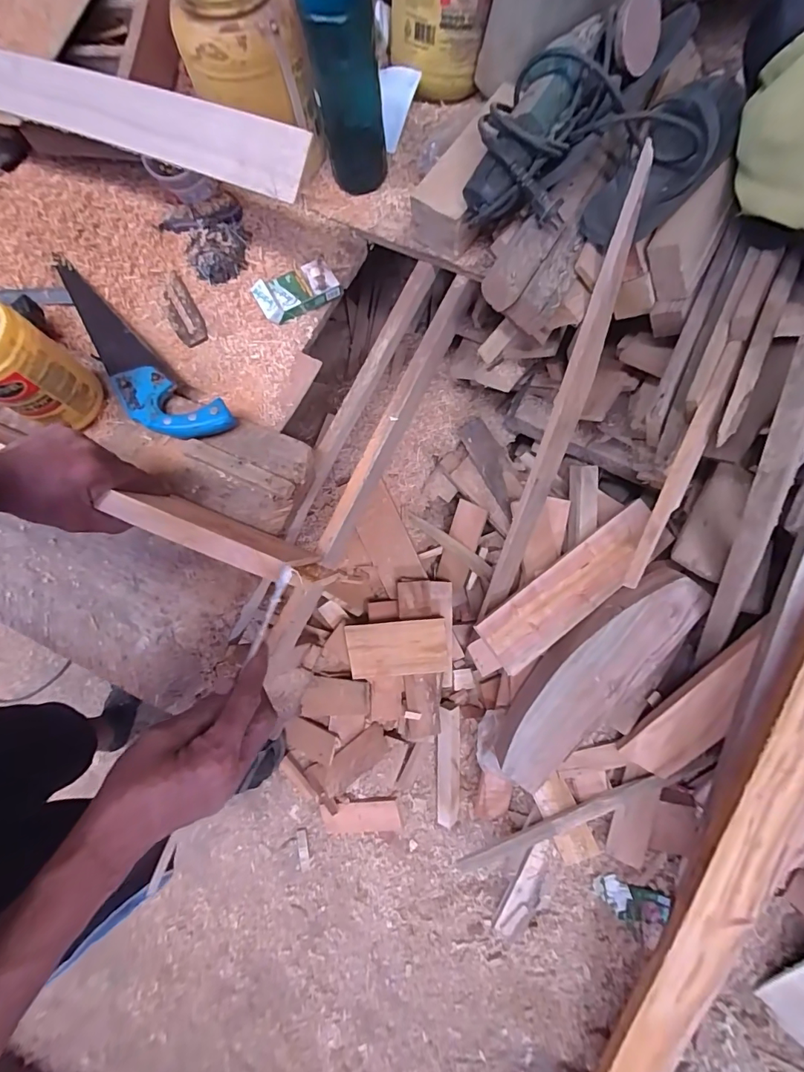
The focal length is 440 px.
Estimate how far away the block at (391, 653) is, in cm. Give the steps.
Opposite edges: (347, 654), (449, 644)
Real size ≈ 22.2 cm
Size in the image = sqrt((449 - 347)^2 + (654 - 644)^2) = 102 px
Depth = focal length * real size / size in the image = 440 * 22.2 / 102 = 95.8 cm
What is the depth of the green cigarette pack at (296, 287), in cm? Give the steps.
Opposite edges: (258, 306), (336, 277)
Real size ≈ 12.2 cm
Size in the image = sqrt((336 - 258)^2 + (306 - 277)^2) = 83 px
Depth = focal length * real size / size in the image = 440 * 12.2 / 83 = 64.7 cm
